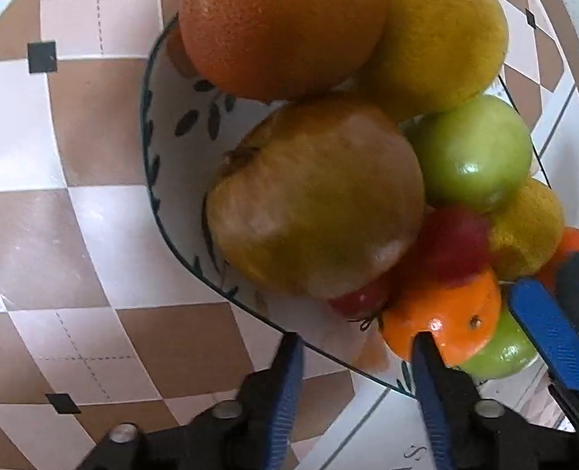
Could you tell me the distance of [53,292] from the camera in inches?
4.60

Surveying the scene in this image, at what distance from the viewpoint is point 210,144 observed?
13.0 cm

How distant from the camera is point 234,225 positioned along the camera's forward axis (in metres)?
0.108

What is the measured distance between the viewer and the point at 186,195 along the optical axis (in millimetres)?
132

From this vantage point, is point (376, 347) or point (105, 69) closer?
point (105, 69)

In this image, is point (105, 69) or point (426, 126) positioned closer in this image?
point (105, 69)

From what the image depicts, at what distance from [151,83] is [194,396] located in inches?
5.25

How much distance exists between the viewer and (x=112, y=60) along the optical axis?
0.352ft

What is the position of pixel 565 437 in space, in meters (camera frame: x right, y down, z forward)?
(0.062, 0.048, 0.054)

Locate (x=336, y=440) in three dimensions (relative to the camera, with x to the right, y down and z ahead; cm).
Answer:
(2.5, 13.0, 19.7)

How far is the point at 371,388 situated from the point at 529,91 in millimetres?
231

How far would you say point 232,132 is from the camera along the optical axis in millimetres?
132

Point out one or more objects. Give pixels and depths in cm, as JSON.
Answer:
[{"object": "brown fruit", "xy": [317, 195], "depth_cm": 9.9}, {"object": "plate", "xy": [150, 155], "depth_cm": 12.3}, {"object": "orange", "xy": [442, 318], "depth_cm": 14.5}]

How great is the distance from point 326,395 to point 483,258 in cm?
11.2

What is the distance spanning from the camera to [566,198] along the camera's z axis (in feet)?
0.820

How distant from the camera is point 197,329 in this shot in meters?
0.146

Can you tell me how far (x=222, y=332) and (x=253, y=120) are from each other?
0.292 feet

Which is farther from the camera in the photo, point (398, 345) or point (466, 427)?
point (398, 345)
